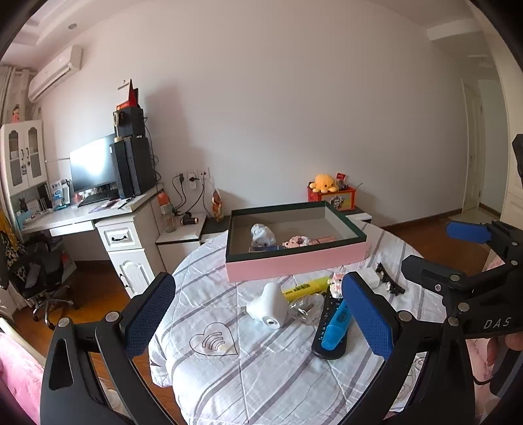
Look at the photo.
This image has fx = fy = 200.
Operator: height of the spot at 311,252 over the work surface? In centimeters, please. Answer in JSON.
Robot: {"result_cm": 4.1}
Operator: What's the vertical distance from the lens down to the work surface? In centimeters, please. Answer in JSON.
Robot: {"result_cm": 24.3}
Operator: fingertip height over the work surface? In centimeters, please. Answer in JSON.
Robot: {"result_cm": 16.2}
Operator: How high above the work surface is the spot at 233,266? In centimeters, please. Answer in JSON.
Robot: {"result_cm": 3.2}
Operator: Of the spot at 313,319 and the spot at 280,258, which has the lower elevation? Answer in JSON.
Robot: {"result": "spot at 313,319"}
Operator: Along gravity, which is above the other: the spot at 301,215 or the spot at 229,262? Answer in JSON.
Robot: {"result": "spot at 229,262"}
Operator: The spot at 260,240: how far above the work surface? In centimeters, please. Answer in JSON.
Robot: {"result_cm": 3.1}
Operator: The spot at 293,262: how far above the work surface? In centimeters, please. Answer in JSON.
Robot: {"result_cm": 2.5}
